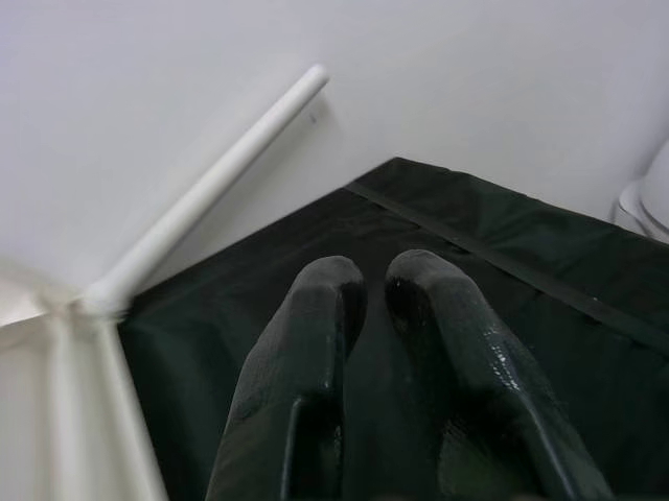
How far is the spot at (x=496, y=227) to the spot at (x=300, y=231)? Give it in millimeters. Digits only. 238
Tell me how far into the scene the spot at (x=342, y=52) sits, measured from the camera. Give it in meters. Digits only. 0.514
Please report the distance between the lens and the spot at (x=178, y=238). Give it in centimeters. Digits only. 49.0
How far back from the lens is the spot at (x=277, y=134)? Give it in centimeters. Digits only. 50.3
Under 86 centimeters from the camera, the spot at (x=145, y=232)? Yes
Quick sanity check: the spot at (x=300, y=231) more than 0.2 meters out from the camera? Yes
